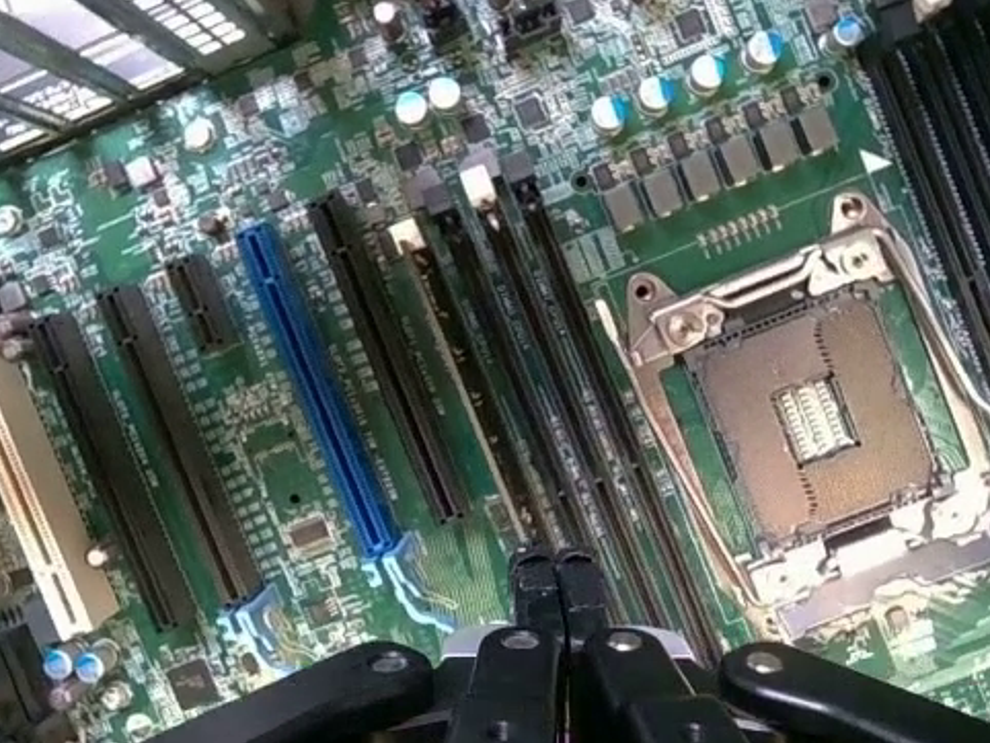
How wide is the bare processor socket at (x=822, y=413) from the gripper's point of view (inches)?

To grasp the bare processor socket at (x=822, y=413), the gripper must open about 1.9 in.

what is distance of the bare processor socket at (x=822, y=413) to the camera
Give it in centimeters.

Relative to the camera, the bare processor socket at (x=822, y=413) sits at a depth of 20.9 cm.

